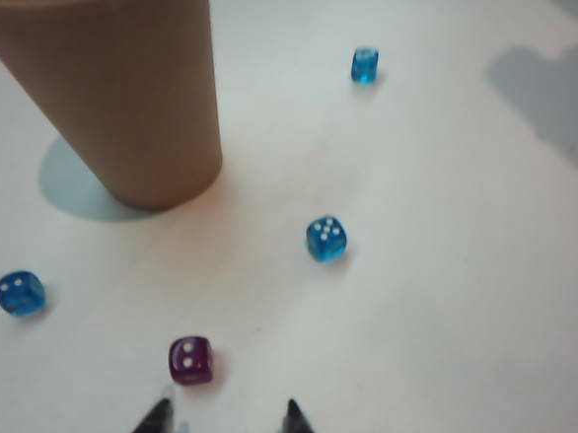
Q: Would nudging the blue die seen at <20, 291> leftward in the camera's view give it more room from the purple die seen at <190, 352>?
[a] no [b] yes
A: [b] yes
Q: To put a marker next to the purple die seen at <190, 352> on the side farthest from the blue die seen at <20, 291>, should it go on the right or left of the purple die seen at <190, 352> in the photo?
[a] right [b] left
A: [a] right
